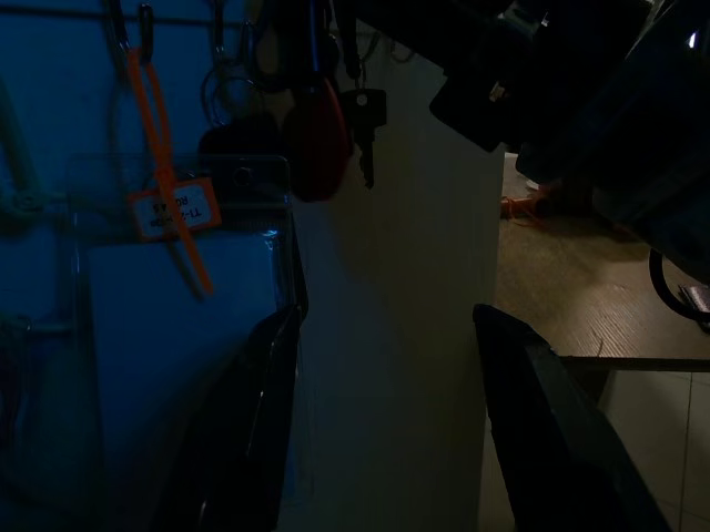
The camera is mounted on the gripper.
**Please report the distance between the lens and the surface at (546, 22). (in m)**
About 0.102 m.

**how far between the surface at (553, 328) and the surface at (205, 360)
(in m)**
About 0.424 m apart.

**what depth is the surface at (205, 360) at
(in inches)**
Its depth is about 4.2 in.

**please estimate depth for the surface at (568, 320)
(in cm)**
The depth is 46.7 cm.

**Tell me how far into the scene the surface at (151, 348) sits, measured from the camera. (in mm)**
I'd estimate 104 mm.

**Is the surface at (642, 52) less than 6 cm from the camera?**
nope

